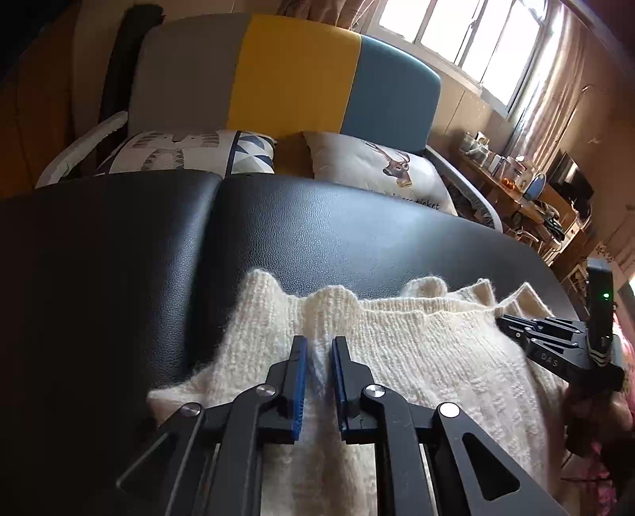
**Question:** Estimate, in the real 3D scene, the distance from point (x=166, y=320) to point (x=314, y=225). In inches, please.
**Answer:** 6.9 inches

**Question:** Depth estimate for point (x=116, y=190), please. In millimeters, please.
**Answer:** 222 millimeters

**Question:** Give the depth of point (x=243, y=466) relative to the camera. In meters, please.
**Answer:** 0.043 meters

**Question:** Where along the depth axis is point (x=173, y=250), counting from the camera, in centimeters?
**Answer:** 19.1 centimeters

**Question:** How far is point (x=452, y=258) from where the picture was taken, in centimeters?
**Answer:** 30.7 centimeters

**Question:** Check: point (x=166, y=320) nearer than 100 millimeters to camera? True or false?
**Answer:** false

